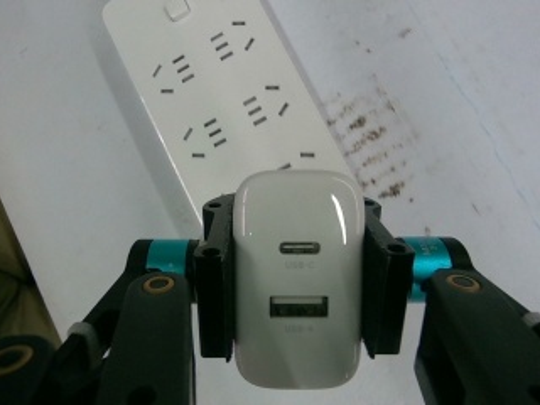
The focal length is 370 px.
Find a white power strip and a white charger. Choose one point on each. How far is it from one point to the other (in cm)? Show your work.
White power strip: pixel (238, 125), depth ≈ 20.3 cm
White charger: pixel (297, 213), depth ≈ 8.6 cm
Difference in the image plane ≈ 4.8 cm
Depth difference = 20.3 - 8.6 = 11.7 cm
Distance = √(difference in the image plane² + depth difference²) = √(4.8² + 11.7²) = 12.6 cm
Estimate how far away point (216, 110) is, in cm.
20.6
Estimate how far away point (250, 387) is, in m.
0.228
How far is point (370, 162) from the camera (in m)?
0.219
